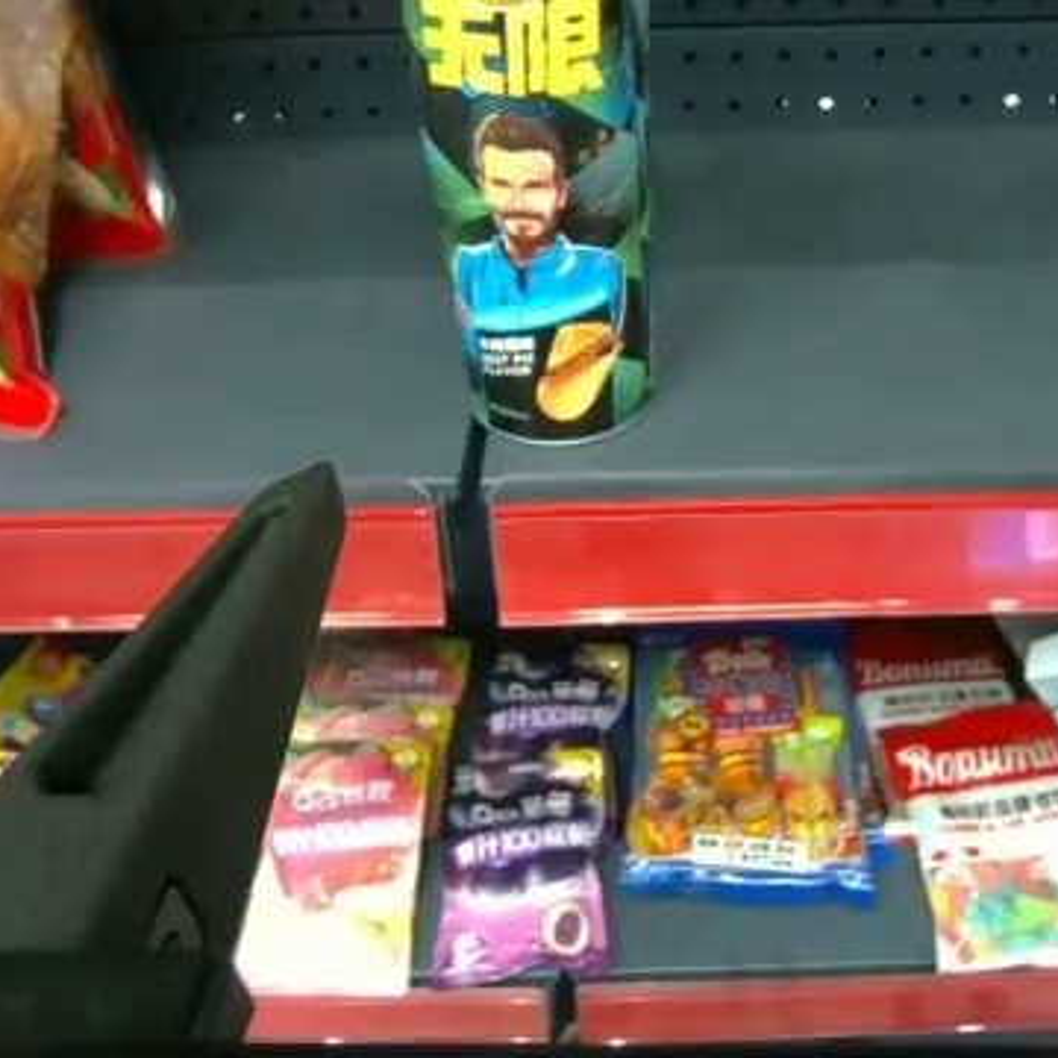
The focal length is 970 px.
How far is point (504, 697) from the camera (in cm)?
72.6
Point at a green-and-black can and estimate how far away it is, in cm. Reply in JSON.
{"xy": [527, 63], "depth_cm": 24.0}
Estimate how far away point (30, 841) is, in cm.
7.2
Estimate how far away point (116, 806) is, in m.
0.08
